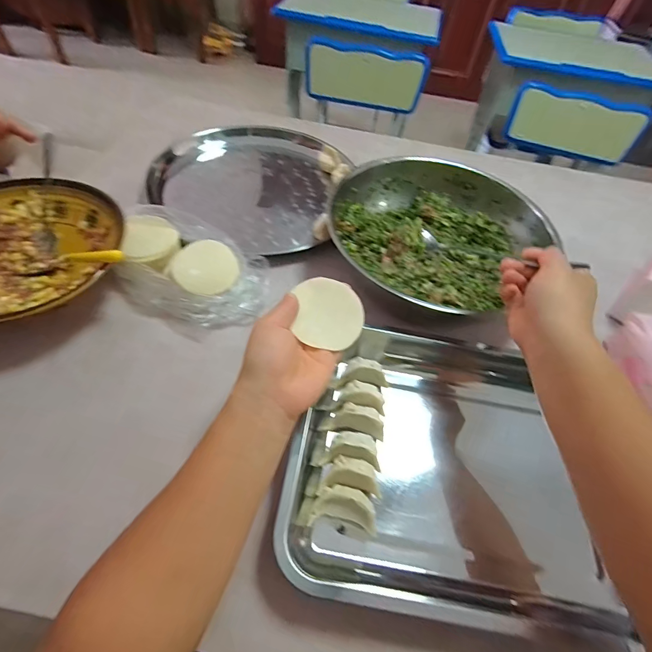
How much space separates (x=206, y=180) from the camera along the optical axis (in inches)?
23.69

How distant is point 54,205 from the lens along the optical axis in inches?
18.93

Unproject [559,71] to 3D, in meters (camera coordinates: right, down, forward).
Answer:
(0.813, -0.883, 1.250)

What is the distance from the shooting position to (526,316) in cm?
31.0

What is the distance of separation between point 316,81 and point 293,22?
1.292ft

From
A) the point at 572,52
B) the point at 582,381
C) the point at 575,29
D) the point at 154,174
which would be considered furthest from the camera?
the point at 575,29

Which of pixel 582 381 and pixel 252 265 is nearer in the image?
pixel 582 381

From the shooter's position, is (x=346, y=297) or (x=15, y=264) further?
(x=15, y=264)

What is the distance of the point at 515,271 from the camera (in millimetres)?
341

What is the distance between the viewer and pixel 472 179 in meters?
0.57

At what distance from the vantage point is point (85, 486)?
0.35 meters

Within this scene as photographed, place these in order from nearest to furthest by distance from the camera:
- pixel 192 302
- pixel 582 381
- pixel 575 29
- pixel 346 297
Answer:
1. pixel 582 381
2. pixel 346 297
3. pixel 192 302
4. pixel 575 29

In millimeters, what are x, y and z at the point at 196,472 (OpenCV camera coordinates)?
(-97, 109, 268)

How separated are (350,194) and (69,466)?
0.48 metres

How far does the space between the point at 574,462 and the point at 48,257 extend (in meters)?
0.60

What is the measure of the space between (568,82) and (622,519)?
1.69 meters

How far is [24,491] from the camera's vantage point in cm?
33.7

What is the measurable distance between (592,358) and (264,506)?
0.977ft

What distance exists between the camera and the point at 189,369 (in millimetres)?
429

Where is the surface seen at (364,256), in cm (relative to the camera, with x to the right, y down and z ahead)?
(5.3, -9.6, 49.9)

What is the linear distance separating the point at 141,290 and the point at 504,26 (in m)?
1.75

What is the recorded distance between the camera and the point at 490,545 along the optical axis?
43.2cm

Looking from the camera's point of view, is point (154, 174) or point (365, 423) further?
point (154, 174)
